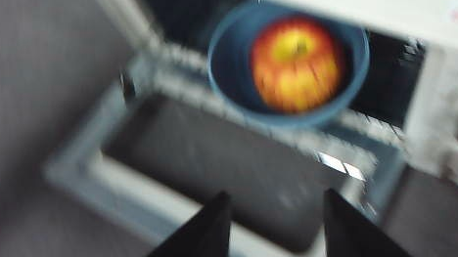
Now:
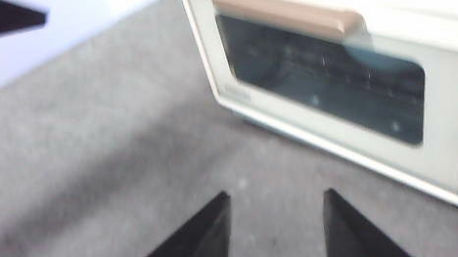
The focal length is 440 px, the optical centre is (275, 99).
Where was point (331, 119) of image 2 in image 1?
hidden
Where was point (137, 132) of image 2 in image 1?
[57, 100]
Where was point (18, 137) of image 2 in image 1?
out of view
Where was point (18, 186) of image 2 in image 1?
out of view
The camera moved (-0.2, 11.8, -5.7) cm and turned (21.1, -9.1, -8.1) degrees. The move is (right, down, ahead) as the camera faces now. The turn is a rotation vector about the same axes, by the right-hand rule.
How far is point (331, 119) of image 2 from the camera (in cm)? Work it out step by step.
Match in image 1: hidden, so can't triangulate
Depth: about 42.6 cm
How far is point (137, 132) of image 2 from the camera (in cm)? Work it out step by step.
Match in image 1: (57, 100)
Lens distortion: small
Corrected for the turn = (57, 100) rotated by (-21.1, 9.1, 8.1) degrees = (120, 237)
Shift in y = 237 - 132 = 105 px
Pixels from centre = 237 - 99 = 138 px
Depth = (focal length * move down - pixels from centre * move ahead) / shift = (440 * 11.8 - 138 * (-5.7)) / 105 = (5192 - (-786.6)) / 105 = 5978.6 / 105 = 56.9 cm
